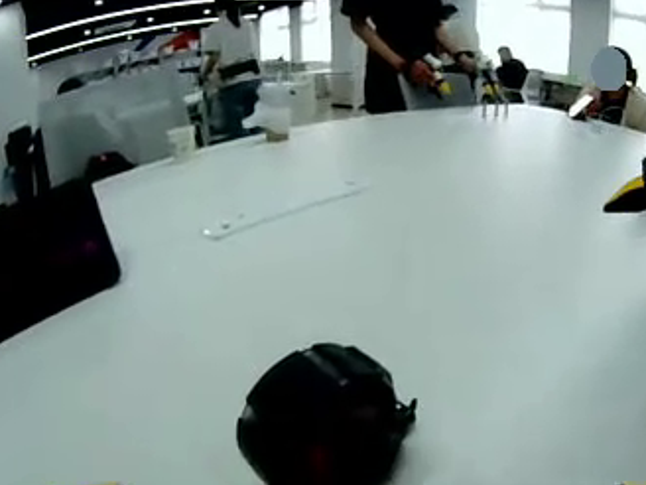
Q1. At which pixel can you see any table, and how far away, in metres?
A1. (392,213), 0.585 meters

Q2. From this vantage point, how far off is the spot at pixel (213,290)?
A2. Around 0.431 meters.

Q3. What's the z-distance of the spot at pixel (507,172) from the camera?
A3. It's roughly 0.762 meters from the lens.

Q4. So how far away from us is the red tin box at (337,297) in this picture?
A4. I can't answer that: there isn't a red tin box in the photo.

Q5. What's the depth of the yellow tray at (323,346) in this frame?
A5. I can't tell, because I don't see any yellow tray.

